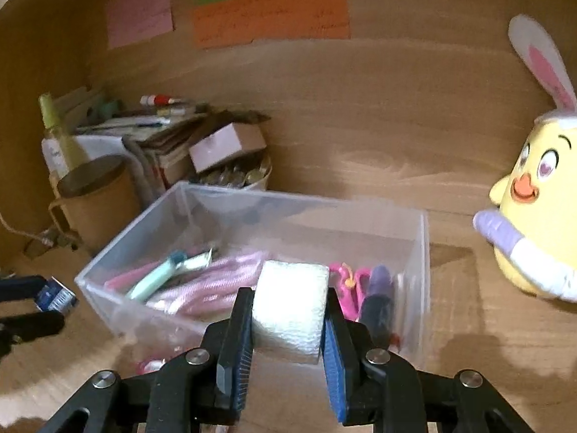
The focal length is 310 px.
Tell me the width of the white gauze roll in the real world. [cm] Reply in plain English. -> About 2.4cm across.
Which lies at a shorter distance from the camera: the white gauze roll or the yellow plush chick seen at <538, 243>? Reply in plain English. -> The white gauze roll is the nearer one.
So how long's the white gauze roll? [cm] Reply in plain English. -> I'd guess 3.4cm.
